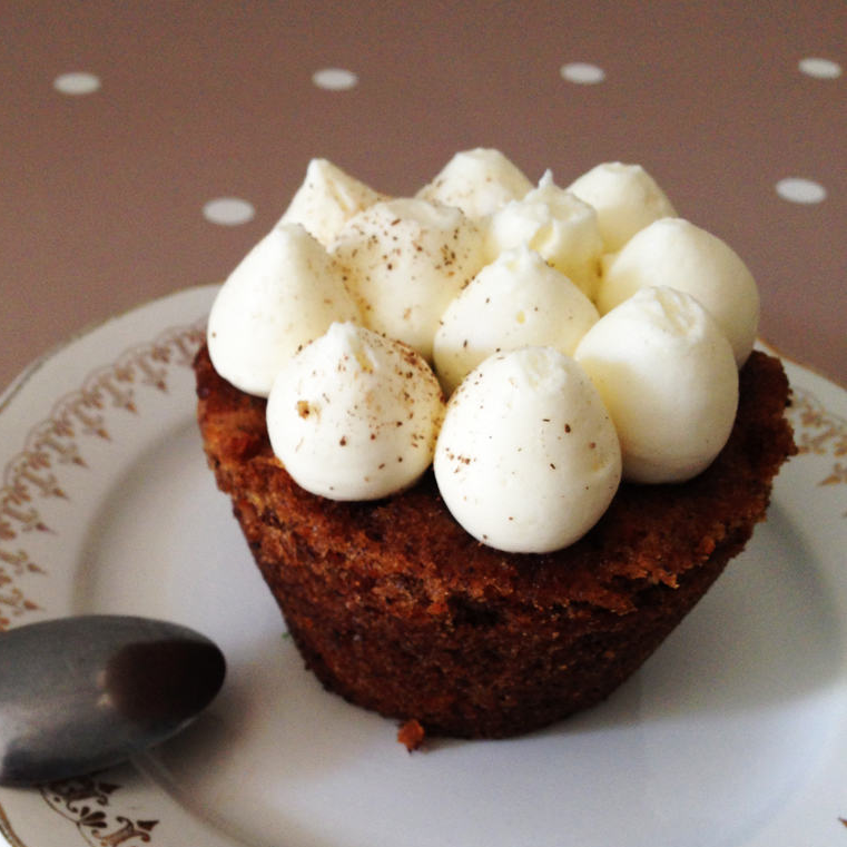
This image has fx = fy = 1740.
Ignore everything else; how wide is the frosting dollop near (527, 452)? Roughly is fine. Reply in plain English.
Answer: I'd put it at 2 centimetres.
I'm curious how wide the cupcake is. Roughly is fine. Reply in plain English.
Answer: Around 7 centimetres across.
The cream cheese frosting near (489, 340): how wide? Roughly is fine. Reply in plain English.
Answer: Looks like 7 centimetres.
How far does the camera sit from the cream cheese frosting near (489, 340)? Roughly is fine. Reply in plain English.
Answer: I'd estimate 21 centimetres.
